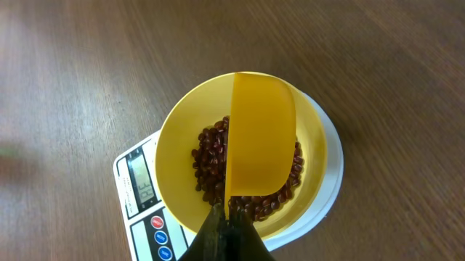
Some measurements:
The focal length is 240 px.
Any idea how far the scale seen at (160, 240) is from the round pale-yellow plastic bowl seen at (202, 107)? roughly 0.128 m
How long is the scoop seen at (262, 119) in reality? roughly 0.057 m
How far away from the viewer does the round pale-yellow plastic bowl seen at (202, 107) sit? roughly 0.199 m
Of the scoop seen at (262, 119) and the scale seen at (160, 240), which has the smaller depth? the scoop
